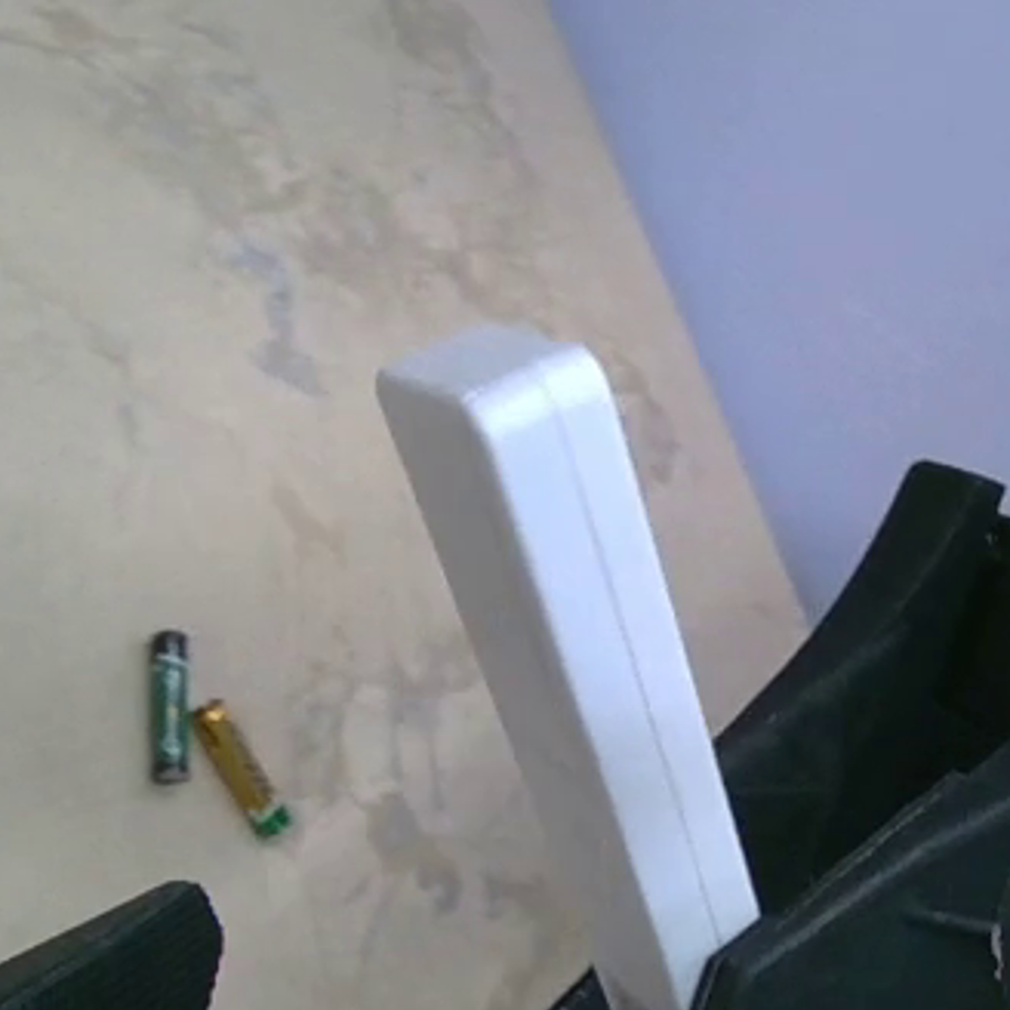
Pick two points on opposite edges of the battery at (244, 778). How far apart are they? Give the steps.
True span ≈ 4.2 cm
Edges: (201, 705), (277, 832)
Apparent span = √((277 - 201)² + (832 - 705)²) = 148 px
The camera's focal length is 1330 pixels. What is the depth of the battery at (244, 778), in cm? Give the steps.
Depth = focal length · true span / apparent span = 1330 · 4.2 / 148 = 37.7 cm
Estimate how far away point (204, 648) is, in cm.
39.2
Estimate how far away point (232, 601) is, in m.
0.41
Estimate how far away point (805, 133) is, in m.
0.76
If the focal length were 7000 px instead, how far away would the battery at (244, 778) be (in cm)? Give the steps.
Depth = focal length · true span / apparent span = 7000 · 4.2 / 148 = 198.6 cm
